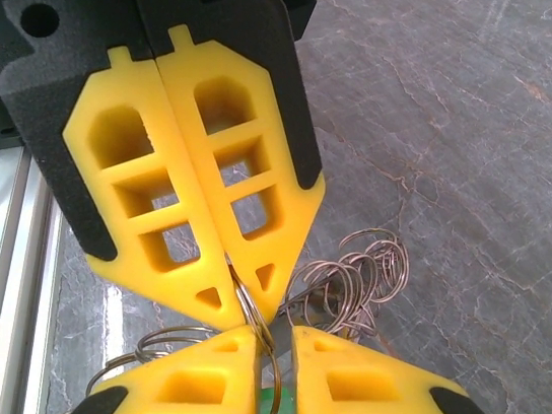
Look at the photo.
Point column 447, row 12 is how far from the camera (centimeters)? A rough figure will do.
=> 41 cm.
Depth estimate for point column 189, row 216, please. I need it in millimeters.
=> 82 mm.
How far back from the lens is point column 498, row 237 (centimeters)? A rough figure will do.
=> 26 cm.
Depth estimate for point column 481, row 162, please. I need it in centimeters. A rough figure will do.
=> 30 cm.
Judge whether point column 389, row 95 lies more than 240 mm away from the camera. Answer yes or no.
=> Yes.
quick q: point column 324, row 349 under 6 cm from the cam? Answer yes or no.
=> No.
